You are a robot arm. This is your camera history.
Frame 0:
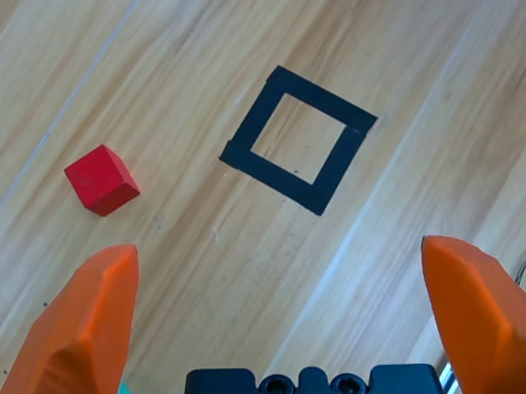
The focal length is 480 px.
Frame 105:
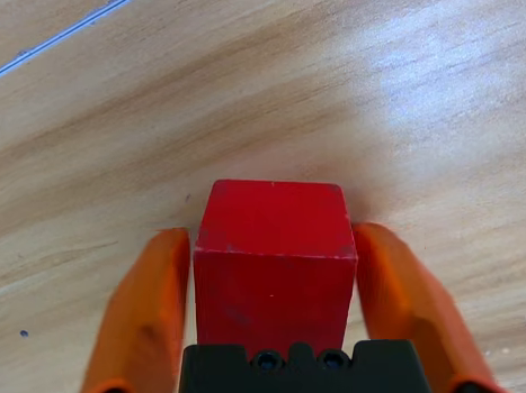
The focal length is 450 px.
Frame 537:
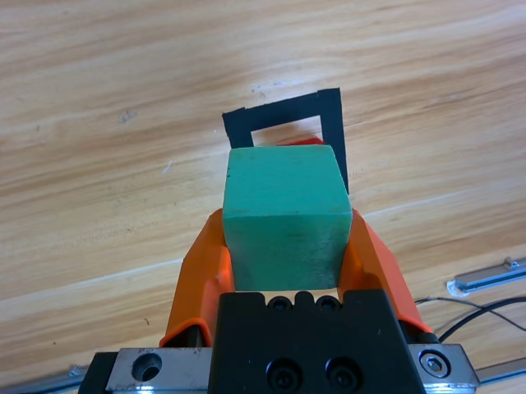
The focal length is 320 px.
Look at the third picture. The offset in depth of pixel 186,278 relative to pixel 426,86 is -19 cm.
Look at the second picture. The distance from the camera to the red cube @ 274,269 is 11 cm.
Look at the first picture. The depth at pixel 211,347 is 39 cm.
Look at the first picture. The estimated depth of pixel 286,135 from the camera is 43 cm.
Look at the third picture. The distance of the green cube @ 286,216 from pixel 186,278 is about 4 cm.
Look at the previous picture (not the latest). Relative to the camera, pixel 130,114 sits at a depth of 13 cm.
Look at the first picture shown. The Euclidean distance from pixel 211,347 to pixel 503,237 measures 26 cm.
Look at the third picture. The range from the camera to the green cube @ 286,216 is 10 cm.
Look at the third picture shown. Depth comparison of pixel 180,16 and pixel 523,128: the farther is pixel 523,128.
